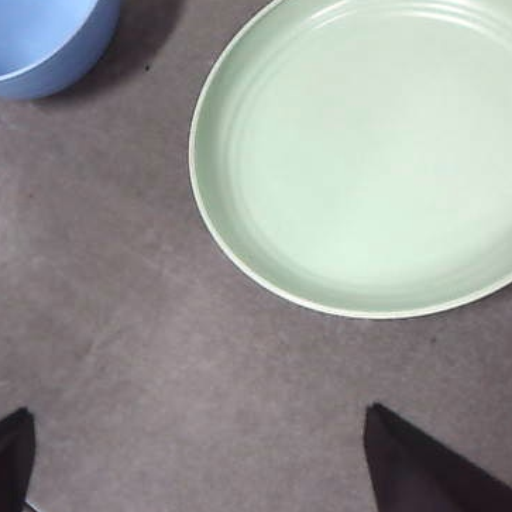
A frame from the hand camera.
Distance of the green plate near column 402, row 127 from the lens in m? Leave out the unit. 0.339
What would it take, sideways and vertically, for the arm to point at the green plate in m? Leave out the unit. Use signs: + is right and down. 0.108, -0.022
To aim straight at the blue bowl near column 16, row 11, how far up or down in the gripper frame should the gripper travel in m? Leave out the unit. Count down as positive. -0.082
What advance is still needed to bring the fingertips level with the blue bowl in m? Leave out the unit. 0.377
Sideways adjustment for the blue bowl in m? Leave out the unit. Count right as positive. -0.127
